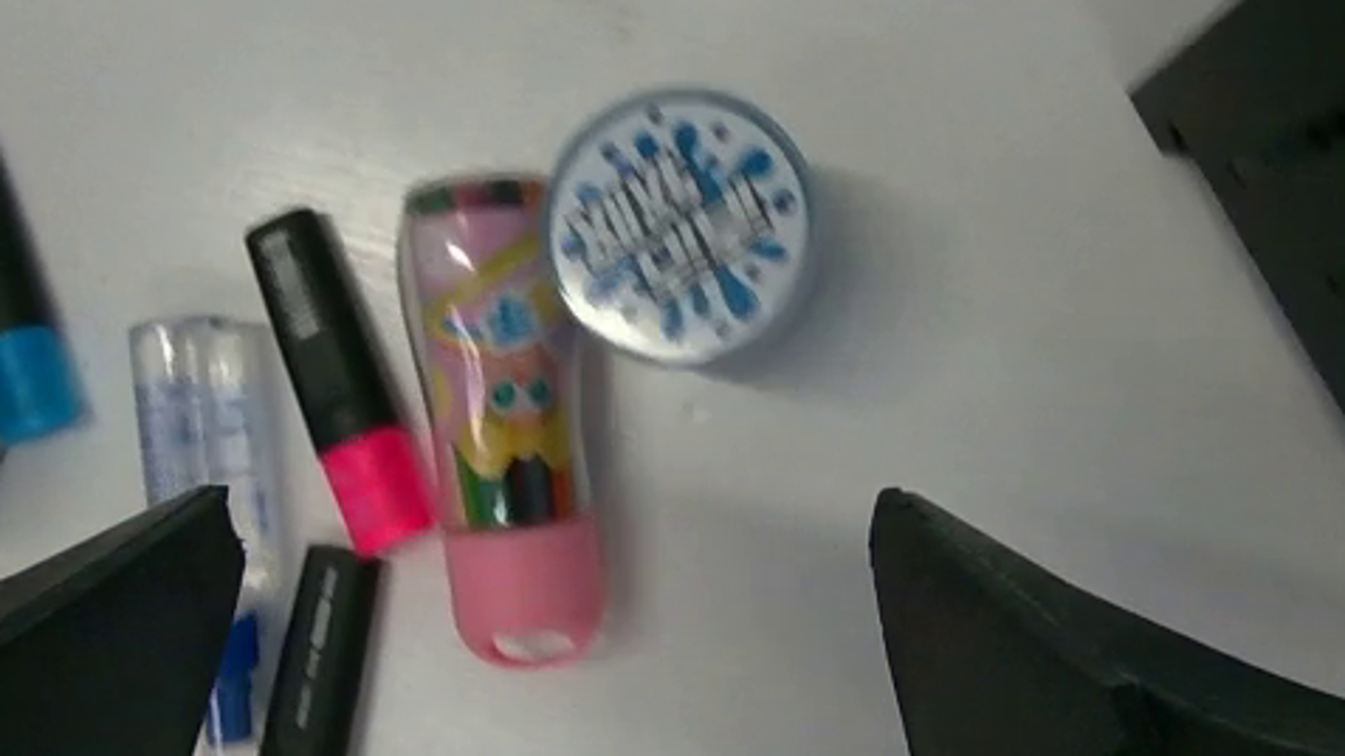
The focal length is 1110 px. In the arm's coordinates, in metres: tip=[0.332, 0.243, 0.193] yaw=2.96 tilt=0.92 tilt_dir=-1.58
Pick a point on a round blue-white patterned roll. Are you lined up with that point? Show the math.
Round blue-white patterned roll: pixel (678, 215)
Where the gripper would land if lowered straight down: (713, 461)
Error right in the picture ≈ 0.002 m
Error up in the picture ≈ 0.058 m
Picture right, in the arm's axes = (cos(yaw), sin(yaw)) = (cos(2.96), sin(2.96)) = (-0.984, 0.181)
Picture up, in the arm's axes = (-sin(yaw), cos(yaw)) = (-0.181, -0.984)
Move = error right × picture right + error up × picture up = 0.002 × (-0.984, 0.181) + 0.058 × (-0.181, -0.984) = (-0.012, -0.057) m
Goal = tip + move = (0.332, 0.243) + (-0.012, -0.057) = (0.320, 0.186) m
Distance to move = √((-0.012)² + (-0.057)²) = 0.058 m
Lined up (within 0.02 m)? 0.058 ≥ 0.02, so no
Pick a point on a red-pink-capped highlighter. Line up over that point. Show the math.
Red-pink-capped highlighter: pixel (353, 424)
Where the gripper would land if lowered straight down: (713, 461)
Error right in the picture ≈ -0.102 m
Error up in the picture ≈ 0.010 m
Picture right, in the arm's axes = (cos(yaw), sin(yaw)) = (cos(2.96), sin(2.96)) = (-0.984, 0.181)
Picture up, in the arm's axes = (-sin(yaw), cos(yaw)) = (-0.181, -0.984)
Move = error right × picture right + error up × picture up = -0.102 × (-0.984, 0.181) + 0.010 × (-0.181, -0.984) = (0.099, -0.028) m
Goal = tip + move = (0.332, 0.243) + (0.099, -0.028) = (0.431, 0.215) m
Distance to move = √(0.099² + (-0.028)²) = 0.103 m
Already lined up (within 0.02 m)? 0.103 ≥ 0.02, so no
